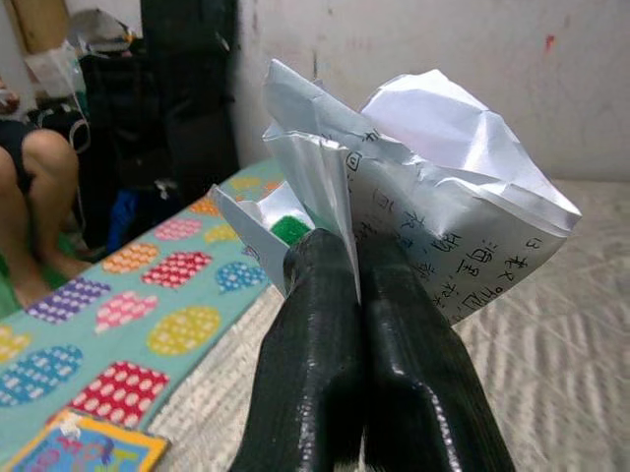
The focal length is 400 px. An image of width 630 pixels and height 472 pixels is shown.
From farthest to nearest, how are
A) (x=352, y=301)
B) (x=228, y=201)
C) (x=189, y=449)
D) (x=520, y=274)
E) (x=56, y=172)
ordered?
(x=56, y=172), (x=189, y=449), (x=228, y=201), (x=520, y=274), (x=352, y=301)

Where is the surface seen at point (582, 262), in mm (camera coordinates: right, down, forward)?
(538, 57, 794)

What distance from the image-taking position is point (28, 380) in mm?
659

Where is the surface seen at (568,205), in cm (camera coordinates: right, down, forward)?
(5.5, -0.6, 8.5)

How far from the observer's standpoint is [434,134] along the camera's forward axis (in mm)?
97

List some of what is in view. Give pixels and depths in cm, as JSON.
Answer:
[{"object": "crumpled paper", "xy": [433, 166], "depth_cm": 8.6}]

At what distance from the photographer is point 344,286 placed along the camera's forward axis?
6.8cm

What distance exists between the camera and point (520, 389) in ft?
1.790

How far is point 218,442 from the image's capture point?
525mm

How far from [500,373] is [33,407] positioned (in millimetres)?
696

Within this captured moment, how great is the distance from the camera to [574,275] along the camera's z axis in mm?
759

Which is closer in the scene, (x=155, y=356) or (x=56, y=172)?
(x=155, y=356)

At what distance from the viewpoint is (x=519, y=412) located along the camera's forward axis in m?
0.516

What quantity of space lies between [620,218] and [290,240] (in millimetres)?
1096

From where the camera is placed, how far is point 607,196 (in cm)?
103.1

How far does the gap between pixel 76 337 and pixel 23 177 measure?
1.830 feet

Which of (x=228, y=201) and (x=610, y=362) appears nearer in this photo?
(x=228, y=201)

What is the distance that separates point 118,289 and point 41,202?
439mm
